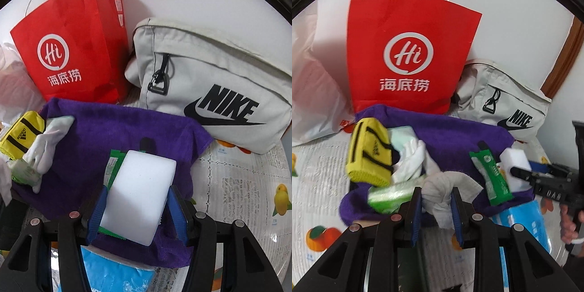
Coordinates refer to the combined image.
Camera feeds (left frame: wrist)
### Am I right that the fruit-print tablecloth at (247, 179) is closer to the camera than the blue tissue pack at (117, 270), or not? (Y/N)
N

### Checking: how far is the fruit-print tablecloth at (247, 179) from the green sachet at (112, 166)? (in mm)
221mm

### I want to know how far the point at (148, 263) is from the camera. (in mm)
97mm

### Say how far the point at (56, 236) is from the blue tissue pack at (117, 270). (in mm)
68mm

